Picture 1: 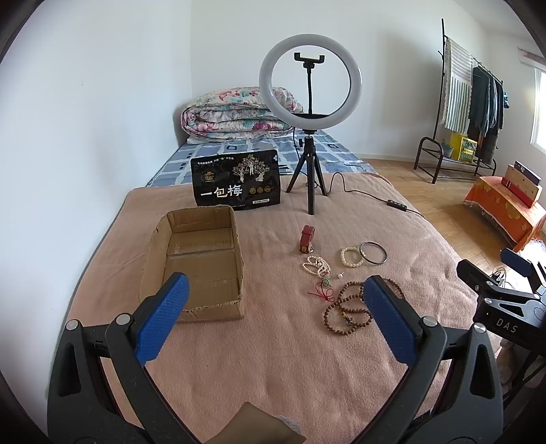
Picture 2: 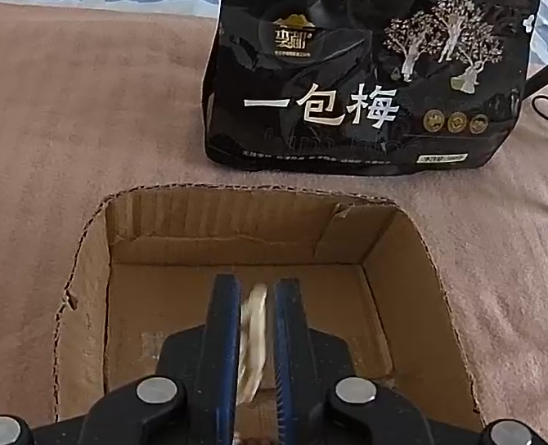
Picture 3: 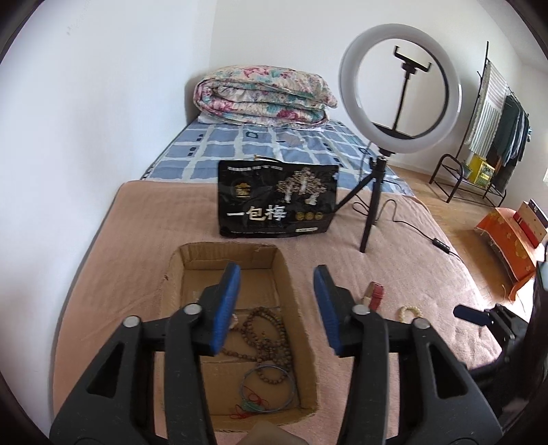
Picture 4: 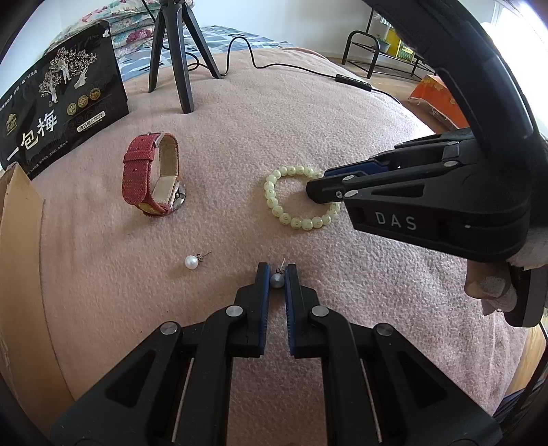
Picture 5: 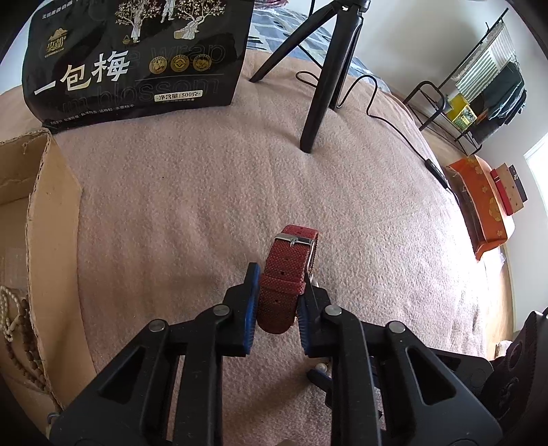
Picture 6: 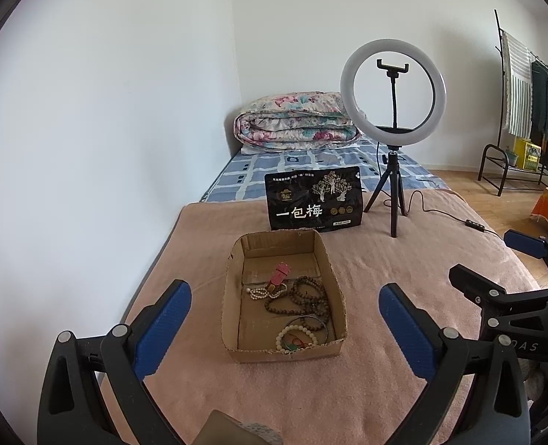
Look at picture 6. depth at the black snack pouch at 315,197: 21.4 inches
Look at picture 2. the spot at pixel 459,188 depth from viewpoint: 15.3 inches
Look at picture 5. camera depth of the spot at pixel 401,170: 10.4 inches
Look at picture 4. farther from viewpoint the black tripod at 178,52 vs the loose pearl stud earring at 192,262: the black tripod
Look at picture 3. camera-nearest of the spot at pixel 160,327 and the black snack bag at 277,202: the spot at pixel 160,327
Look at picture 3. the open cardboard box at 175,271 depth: 11.4 inches
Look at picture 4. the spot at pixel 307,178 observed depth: 6.6 inches
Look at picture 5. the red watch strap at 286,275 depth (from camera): 3.7 inches
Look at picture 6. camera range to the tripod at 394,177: 19.6 inches
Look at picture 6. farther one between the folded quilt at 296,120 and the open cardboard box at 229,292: the folded quilt
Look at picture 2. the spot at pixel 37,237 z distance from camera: 11.2 inches
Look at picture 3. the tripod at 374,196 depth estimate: 16.1 inches
